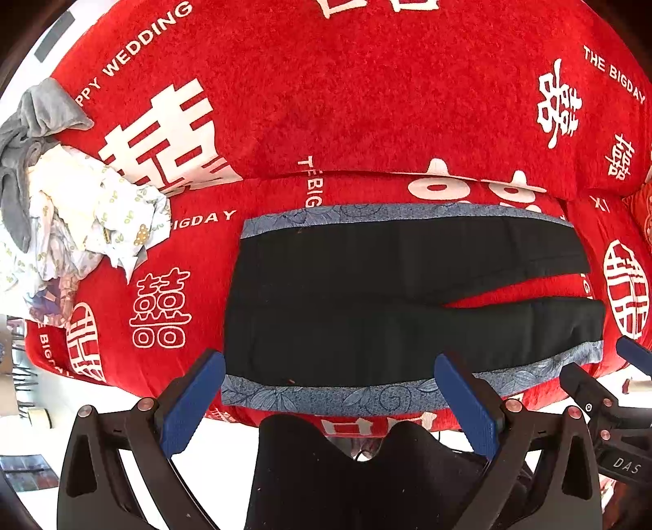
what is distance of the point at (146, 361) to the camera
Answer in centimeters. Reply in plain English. The z-distance from the camera to the point at (146, 361) is 40.8 centimeters.
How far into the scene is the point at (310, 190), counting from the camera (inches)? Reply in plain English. The distance from the camera to the point at (310, 190) is 19.1 inches.
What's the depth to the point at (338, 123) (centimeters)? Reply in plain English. From where the picture was taken, the point at (338, 123) is about 36.9 centimeters away.
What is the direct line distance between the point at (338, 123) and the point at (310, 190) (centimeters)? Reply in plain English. The vector from the point at (338, 123) to the point at (310, 190) has a length of 15.3 centimeters.
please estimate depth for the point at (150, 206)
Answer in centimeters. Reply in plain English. The camera is separated from the point at (150, 206) by 45.5 centimeters.
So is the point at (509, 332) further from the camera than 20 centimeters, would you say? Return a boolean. true
